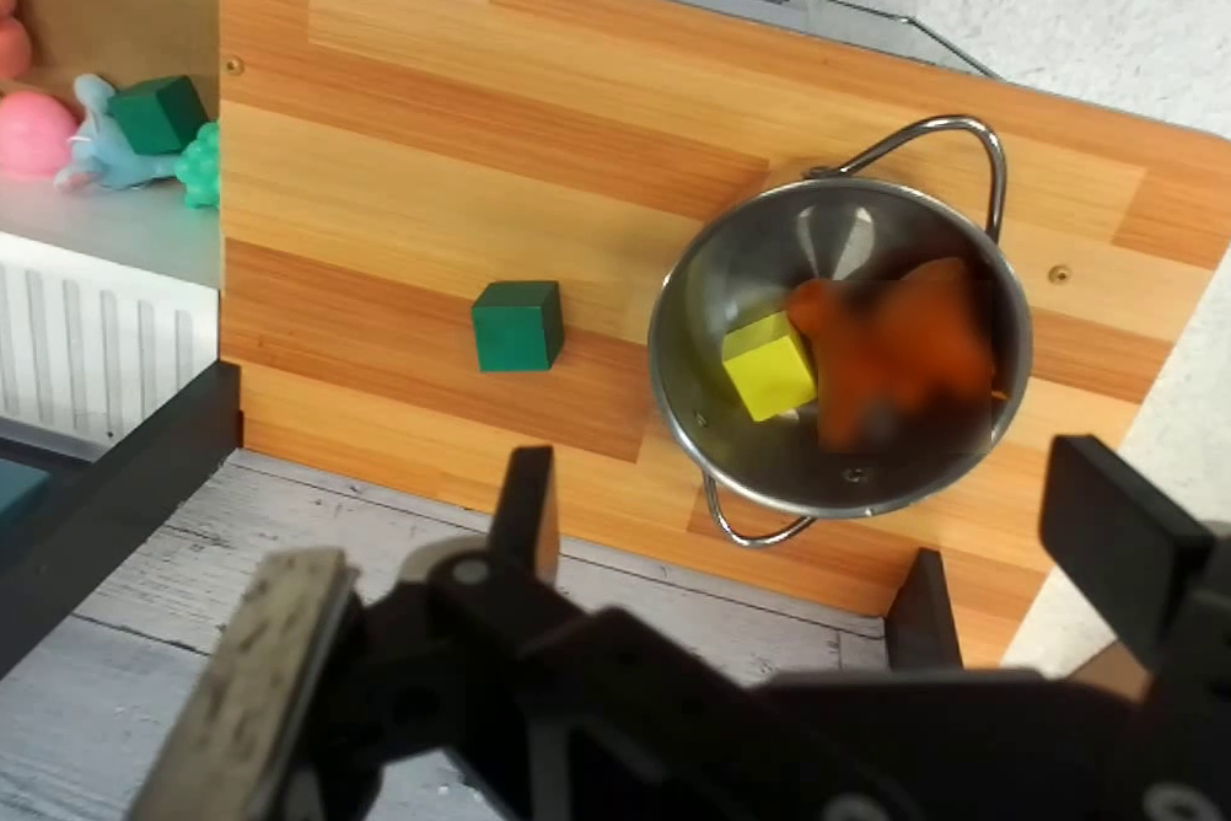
### Quick check: width of the yellow block? Reply in plain English.
Just about 0.030 m.

### From where this photo was taken, how far away is the yellow block? Reply in plain English.
0.342 m from the camera.

### Give me the range from the camera to the brown toy. Reply in plain English.
That's 0.323 m.

